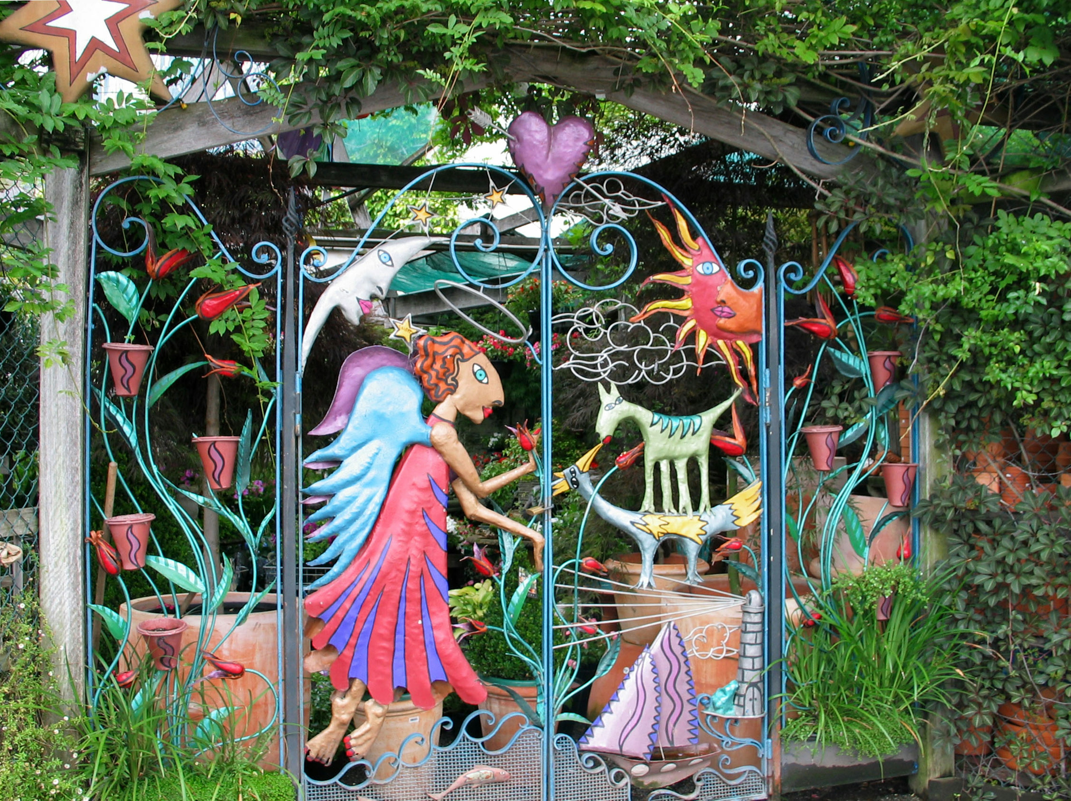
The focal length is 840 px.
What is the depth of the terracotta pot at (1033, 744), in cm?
331.6
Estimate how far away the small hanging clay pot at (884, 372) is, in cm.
347.1
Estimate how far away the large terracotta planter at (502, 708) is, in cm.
342.2
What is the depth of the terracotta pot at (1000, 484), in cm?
347.7
